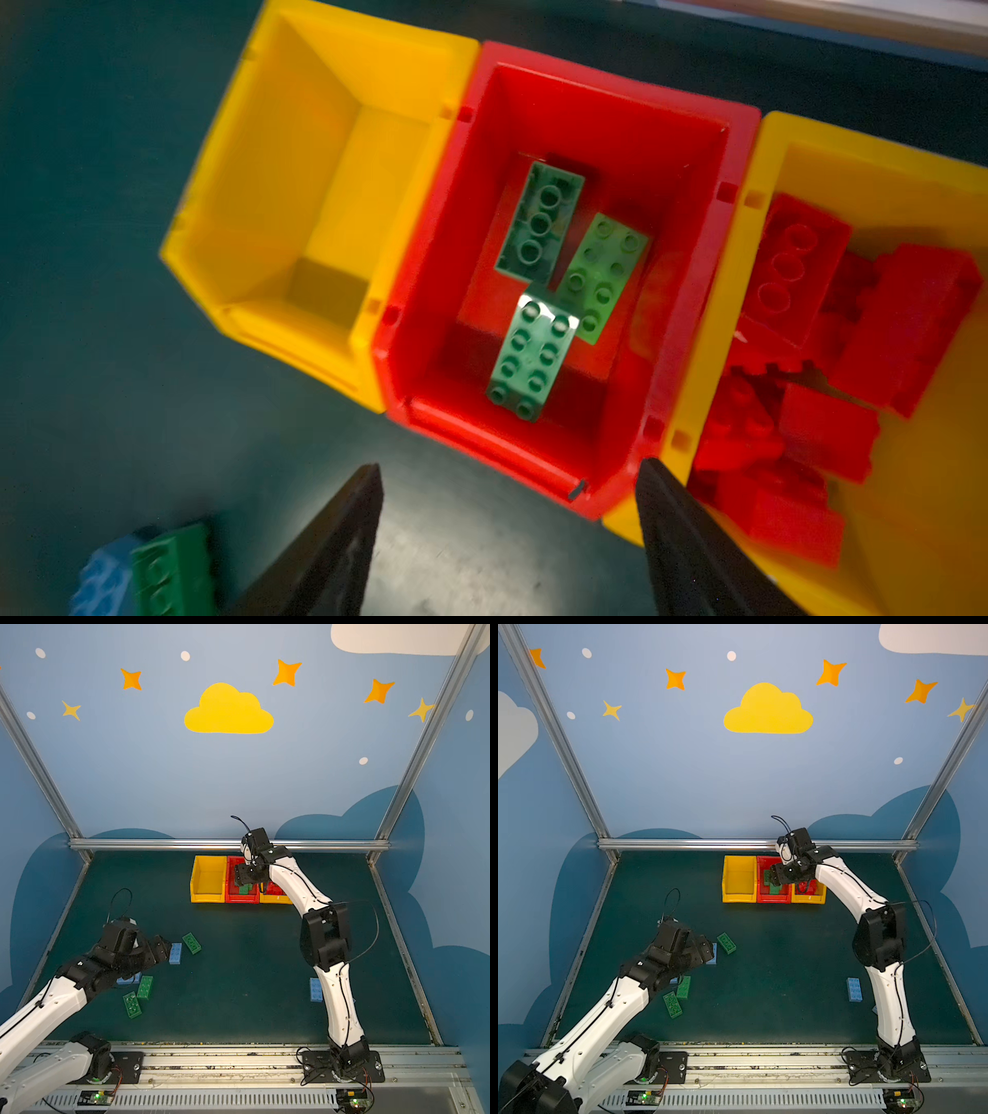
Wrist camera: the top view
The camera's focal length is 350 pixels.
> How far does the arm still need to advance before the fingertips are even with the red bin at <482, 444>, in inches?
approximately 2.3 inches
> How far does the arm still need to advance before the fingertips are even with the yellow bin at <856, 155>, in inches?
approximately 2.6 inches
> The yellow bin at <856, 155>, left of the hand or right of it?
right
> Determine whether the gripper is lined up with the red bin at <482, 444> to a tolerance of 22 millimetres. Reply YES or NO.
NO
